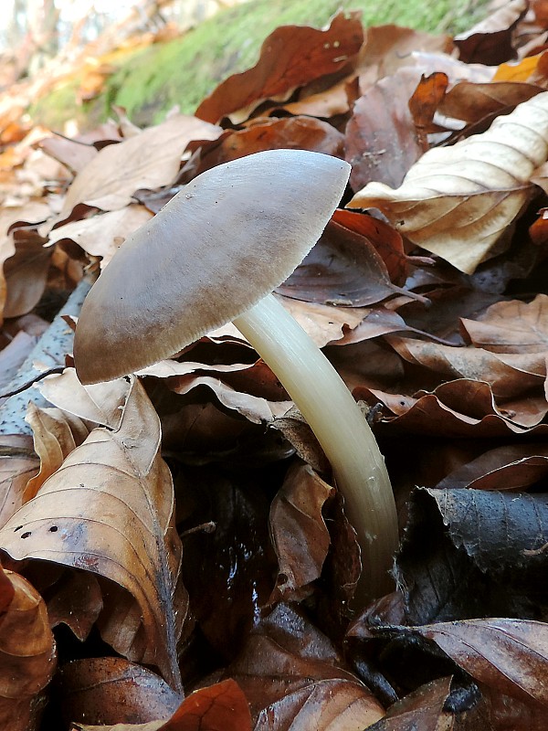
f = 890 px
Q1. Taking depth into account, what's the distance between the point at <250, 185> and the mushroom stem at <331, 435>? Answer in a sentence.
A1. I get 5.4 centimetres.

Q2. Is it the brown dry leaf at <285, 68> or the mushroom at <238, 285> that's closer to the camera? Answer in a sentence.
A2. That's the mushroom.

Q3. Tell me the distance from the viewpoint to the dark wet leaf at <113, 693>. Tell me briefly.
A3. 16.9 centimetres, roughly.

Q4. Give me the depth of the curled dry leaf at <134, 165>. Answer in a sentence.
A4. The camera is 31.4 centimetres from the curled dry leaf at <134, 165>.

